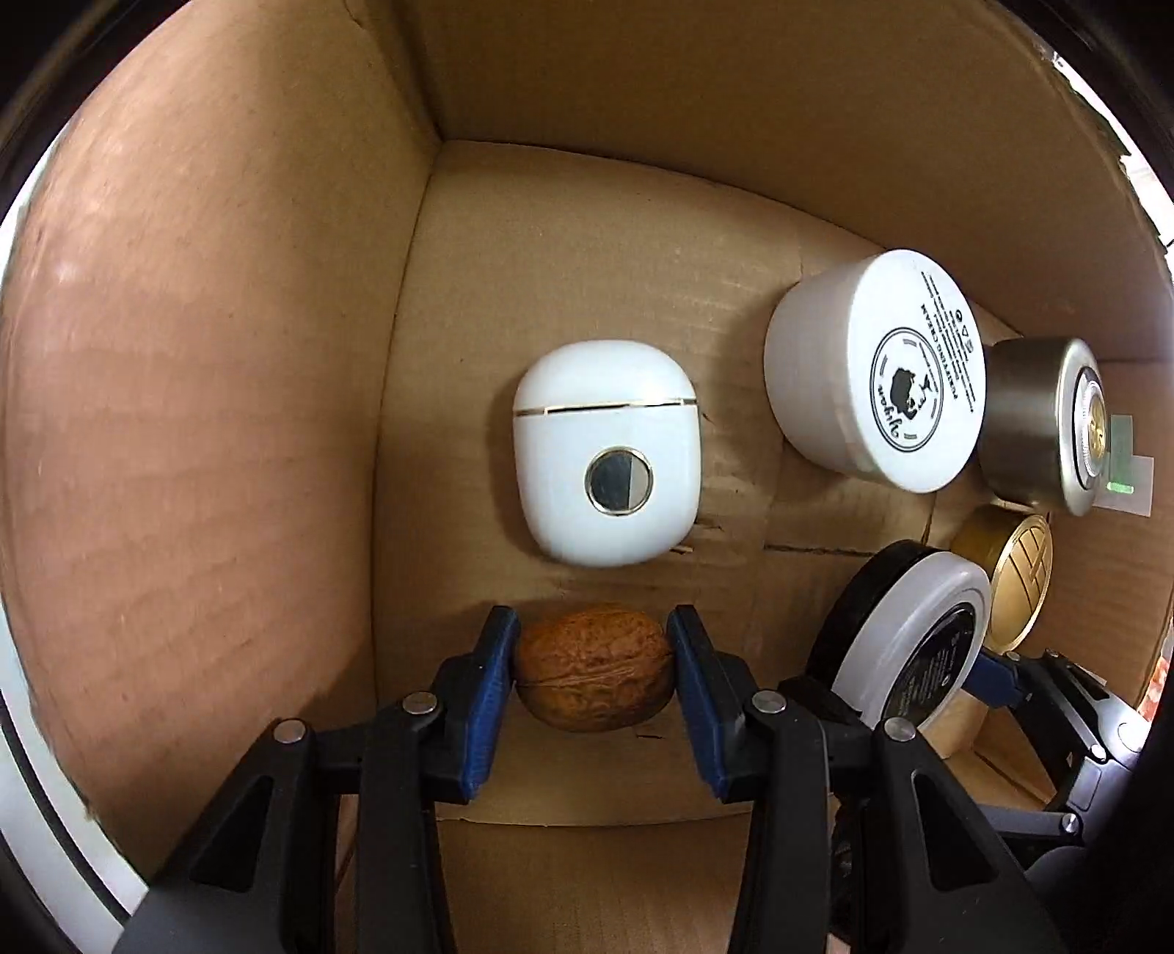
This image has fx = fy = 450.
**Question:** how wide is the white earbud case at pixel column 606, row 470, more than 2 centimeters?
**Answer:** Yes.

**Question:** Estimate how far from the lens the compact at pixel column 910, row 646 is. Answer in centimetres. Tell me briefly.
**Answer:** 8.8 centimeters or so.

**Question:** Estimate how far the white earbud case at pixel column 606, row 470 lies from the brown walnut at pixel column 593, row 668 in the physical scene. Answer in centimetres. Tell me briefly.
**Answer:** Somewhere around 4.4 centimeters.

